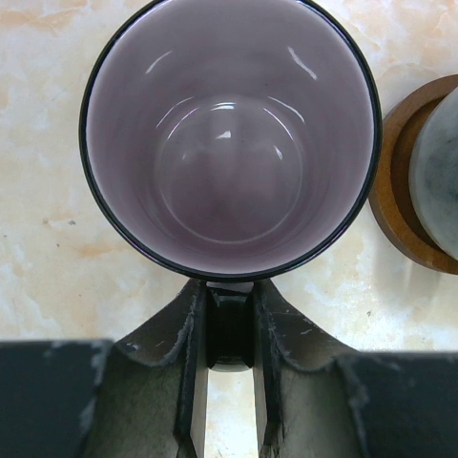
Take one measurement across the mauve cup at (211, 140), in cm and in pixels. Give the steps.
True size ≈ 8.6 cm
Opposite edges: (80, 140), (380, 140)
Apparent size = 380 − 80 = 300 px
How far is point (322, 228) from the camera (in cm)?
11.6
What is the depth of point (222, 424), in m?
0.199
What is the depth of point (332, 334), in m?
0.203
